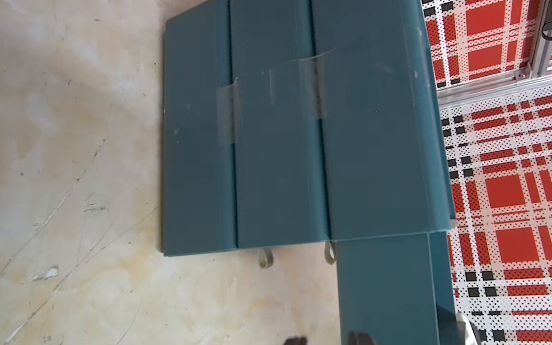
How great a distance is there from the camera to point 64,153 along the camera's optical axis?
23.4 centimetres

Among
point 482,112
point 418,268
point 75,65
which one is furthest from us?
point 482,112

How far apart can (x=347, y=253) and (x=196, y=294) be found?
171 mm

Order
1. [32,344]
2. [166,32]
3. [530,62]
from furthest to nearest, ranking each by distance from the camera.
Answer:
[530,62], [166,32], [32,344]

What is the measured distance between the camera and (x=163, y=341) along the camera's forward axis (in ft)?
0.91

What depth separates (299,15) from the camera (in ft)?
0.75

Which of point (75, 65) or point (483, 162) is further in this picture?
point (483, 162)

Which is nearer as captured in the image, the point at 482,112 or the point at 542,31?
the point at 542,31

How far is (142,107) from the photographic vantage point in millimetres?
290

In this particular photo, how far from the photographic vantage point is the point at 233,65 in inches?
10.11

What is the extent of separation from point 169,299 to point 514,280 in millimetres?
676

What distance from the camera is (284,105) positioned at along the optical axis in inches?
9.00

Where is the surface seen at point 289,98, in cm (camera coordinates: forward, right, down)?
(22.7, 1.1, -4.9)

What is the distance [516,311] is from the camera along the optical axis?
58.6 cm

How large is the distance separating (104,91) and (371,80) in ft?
0.66

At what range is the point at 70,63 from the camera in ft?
0.81

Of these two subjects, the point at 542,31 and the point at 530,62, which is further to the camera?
the point at 530,62

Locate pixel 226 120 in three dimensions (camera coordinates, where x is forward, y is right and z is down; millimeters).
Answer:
(255, -36, -38)

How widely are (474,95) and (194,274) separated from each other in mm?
767

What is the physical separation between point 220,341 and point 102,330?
0.12 m

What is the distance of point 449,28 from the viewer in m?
0.62

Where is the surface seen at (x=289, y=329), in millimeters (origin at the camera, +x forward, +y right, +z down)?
(434, 22, 199)

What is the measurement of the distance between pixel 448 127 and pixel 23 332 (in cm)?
83.8
